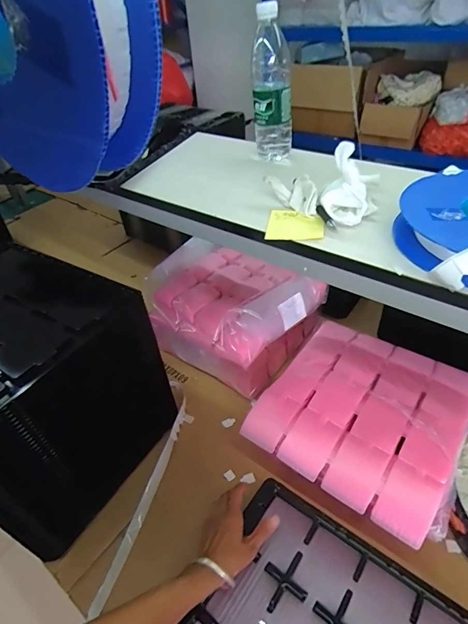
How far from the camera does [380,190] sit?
0.548 metres

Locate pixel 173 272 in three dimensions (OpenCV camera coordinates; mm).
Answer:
(-155, -102, 960)

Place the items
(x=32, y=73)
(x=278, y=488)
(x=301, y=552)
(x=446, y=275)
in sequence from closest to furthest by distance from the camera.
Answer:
1. (x=32, y=73)
2. (x=446, y=275)
3. (x=301, y=552)
4. (x=278, y=488)

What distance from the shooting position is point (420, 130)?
1824mm

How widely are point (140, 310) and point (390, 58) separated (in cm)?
223.7

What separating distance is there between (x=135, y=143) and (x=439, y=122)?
6.502ft

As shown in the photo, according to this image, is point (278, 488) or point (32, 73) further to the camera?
point (278, 488)

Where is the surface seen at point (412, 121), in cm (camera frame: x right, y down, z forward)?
(86.5, -92.2, 180.9)

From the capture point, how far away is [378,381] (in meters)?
0.699

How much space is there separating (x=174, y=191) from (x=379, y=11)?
65.24 inches

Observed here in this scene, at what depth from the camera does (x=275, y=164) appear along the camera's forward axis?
0.698 meters

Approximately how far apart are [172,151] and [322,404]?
577 millimetres

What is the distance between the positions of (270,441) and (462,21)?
1900 mm

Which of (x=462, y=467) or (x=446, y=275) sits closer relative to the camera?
(x=446, y=275)

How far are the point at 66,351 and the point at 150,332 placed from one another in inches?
6.16

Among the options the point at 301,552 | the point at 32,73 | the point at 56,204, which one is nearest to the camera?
the point at 32,73

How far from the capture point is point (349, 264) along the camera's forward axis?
45.4 cm

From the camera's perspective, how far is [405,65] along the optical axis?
209.2cm

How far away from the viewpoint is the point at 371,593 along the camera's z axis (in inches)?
21.00

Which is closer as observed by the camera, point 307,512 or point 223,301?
point 307,512

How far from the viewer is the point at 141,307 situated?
59.7 centimetres

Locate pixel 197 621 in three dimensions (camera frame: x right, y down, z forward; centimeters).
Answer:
(-5.2, 43.7, 52.9)

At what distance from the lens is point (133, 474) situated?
2.414ft
